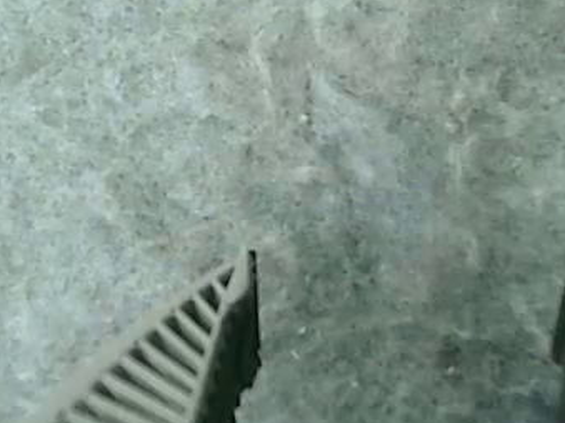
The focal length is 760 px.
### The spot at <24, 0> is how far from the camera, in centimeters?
13.3 centimeters

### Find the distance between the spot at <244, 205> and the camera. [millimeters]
129 millimeters

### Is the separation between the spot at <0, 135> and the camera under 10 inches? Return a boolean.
true

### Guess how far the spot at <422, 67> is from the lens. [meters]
0.128 meters

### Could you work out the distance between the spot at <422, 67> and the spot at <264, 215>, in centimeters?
3.7 centimeters

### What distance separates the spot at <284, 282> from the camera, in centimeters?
12.8 centimeters

